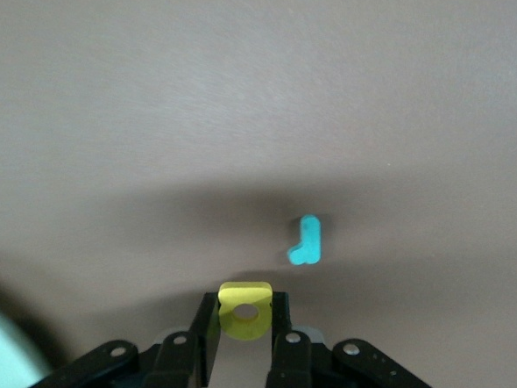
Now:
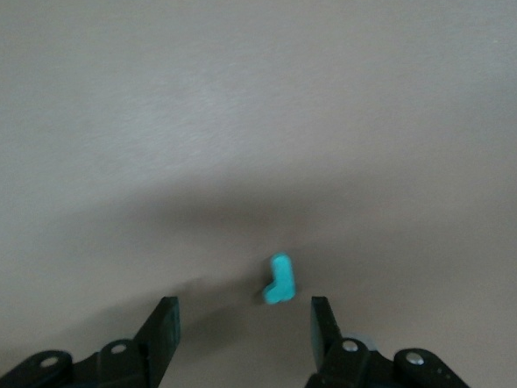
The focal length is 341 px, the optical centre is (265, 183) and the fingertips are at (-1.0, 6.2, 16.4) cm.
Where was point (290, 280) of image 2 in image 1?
[316, 244]
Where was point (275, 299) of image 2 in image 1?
[300, 261]
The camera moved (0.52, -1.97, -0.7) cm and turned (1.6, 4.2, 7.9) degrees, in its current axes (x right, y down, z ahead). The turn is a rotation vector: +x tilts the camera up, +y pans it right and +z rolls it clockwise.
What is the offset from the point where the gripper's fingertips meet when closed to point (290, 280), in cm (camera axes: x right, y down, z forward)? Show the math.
Match in image 1: (316, 244)
Lens distortion: small
Without the rotation = (316, 244) rotated by (-1.6, -4.2, -7.9) degrees = (299, 247)
Shift in y = 247 - 280 = -33 px
Pixels from centre = 247 - 183 = 64 px
Depth = (focal length · move down - pixels from centre · move ahead) / shift = (341 · (-1.97) - 64 · (-0.7)) / (-33) = (-671.77 - (-44.8)) / (-33) = -626.97 / (-33) = 19.0 cm
Right of the camera = (x - centre x) · depth / focal length = (290 - 265) · 19.0 / 341 = 1.4 cm
Down from the camera = (y - centre y) · depth / focal length = (280 - 183) · 19.0 / 341 = 5.4 cm
Offset = (right, down, depth) - fingertips = (1.4, 5.4, 19.0) - (-1.0, 6.2, 16.4) = (2.4, -0.8, 2.6) cm
Between the fingers? no
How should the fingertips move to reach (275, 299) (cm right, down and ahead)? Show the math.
Match in image 1: (300, 261)
Lens distortion: small
Without the rotation = (300, 261) rotated by (-1.6, -4.2, -7.9) degrees = (286, 267)
Shift in y = 267 - 299 = -32 px
Pixels from centre = 267 - 183 = 84 px
Depth = (focal length · move down - pixels from centre · move ahead) / shift = (341 · (-1.97) - 84 · (-0.7)) / (-32) = (-671.77 - (-58.8)) / (-32) = -612.97 / (-32) = 19.2 cm
Right of the camera = (x - centre x) · depth / focal length = (275 - 265) · 19.2 / 341 = 0.6 cm
Down from the camera = (y - centre y) · depth / focal length = (299 - 183) · 19.2 / 341 = 6.5 cm
Offset = (right, down, depth) - fingertips = (0.6, 6.5, 19.2) - (-1.0, 6.2, 16.4) = (1.6, 0.3, 2.8) cm
Between the fingers? no
